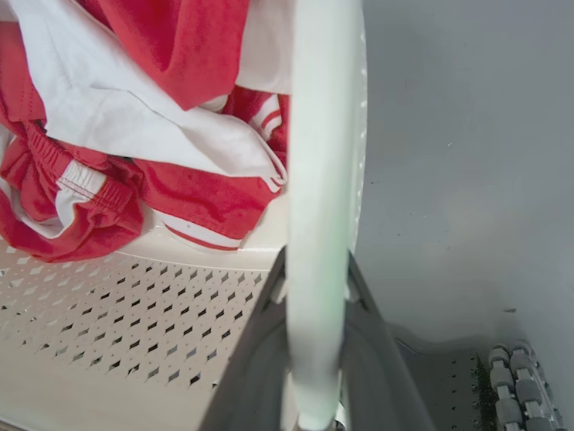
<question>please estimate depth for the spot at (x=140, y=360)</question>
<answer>~20.9 cm</answer>
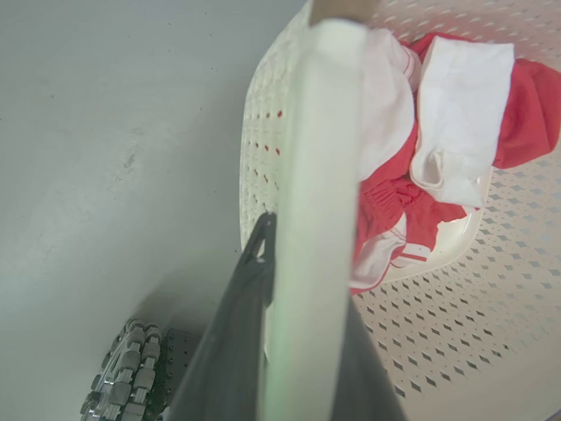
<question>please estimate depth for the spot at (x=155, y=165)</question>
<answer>~38.0 cm</answer>
